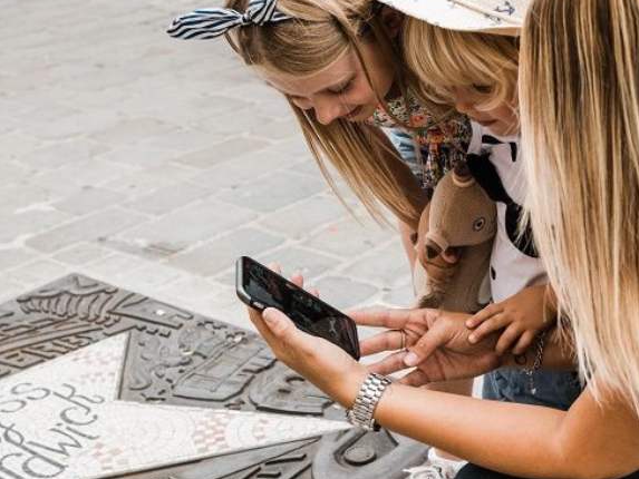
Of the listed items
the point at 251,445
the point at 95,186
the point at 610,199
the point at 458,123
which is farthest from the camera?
the point at 95,186

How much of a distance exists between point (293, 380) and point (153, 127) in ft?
8.55

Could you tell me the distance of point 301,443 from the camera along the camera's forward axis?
285 centimetres

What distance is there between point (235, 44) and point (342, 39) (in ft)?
0.79

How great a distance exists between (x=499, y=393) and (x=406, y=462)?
424 mm

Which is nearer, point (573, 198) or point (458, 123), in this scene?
point (573, 198)

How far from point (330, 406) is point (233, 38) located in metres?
1.18

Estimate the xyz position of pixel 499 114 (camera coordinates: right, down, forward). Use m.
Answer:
(0.32, -0.22, 2.02)

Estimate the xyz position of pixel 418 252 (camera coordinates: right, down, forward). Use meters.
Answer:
(0.21, 0.03, 2.41)

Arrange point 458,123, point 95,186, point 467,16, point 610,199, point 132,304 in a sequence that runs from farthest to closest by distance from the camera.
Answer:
point 95,186 > point 132,304 > point 458,123 > point 467,16 > point 610,199

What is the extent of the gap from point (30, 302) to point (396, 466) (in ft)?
5.14

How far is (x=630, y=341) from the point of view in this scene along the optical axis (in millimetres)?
1443

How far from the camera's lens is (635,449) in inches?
62.7

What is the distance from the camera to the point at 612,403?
1.54 meters

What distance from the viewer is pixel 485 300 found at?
2407 mm

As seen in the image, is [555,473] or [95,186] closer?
[555,473]

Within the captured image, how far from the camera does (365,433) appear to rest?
113 inches

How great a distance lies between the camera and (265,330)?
6.62 ft

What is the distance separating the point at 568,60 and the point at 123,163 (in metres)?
3.79

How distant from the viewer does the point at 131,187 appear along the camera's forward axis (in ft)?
15.5

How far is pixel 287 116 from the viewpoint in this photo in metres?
5.54

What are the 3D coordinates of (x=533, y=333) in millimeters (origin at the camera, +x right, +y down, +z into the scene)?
(409, 180, 2146)

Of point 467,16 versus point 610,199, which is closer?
point 610,199
